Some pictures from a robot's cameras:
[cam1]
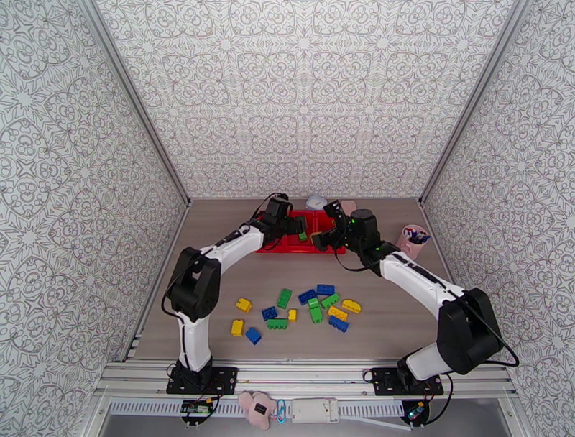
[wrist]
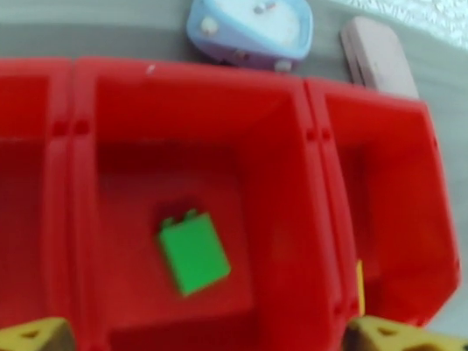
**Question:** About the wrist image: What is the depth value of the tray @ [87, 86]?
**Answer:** 14.6 centimetres

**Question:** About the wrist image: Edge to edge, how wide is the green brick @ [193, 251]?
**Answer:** 3.3 centimetres

